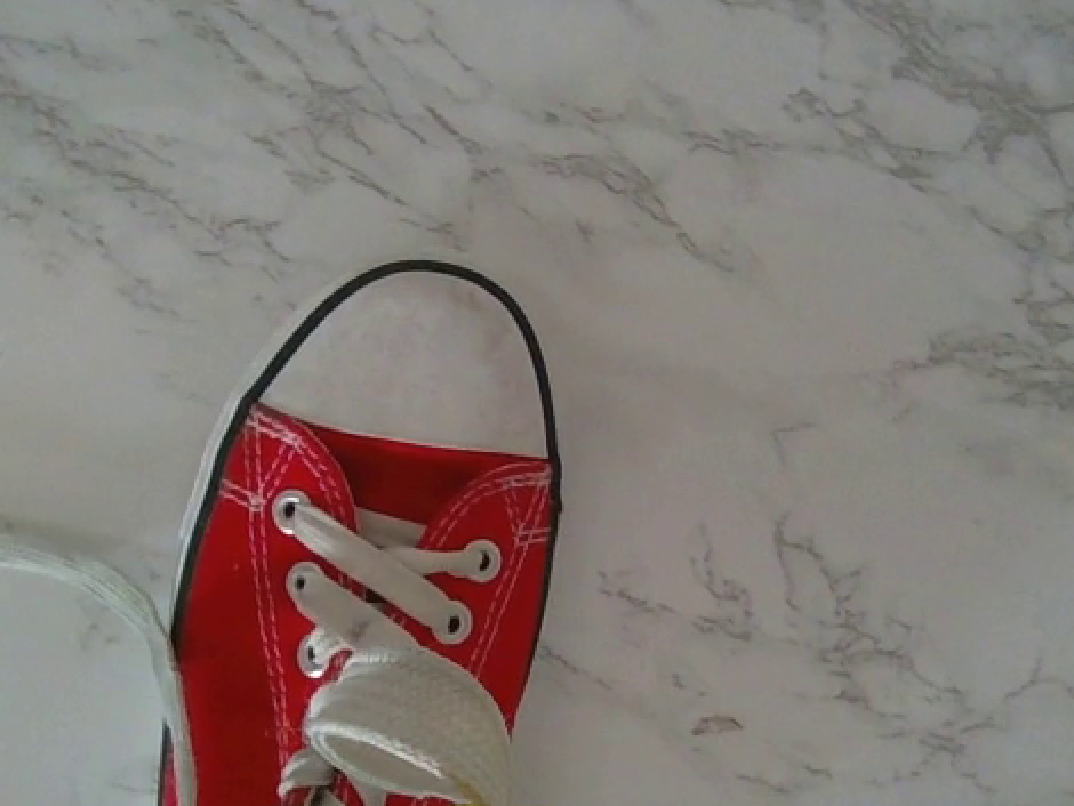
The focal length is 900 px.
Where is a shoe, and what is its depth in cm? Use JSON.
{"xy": [369, 528], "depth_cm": 20.2}
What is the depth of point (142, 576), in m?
0.231
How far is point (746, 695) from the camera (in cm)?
25.5
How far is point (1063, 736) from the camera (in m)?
0.270
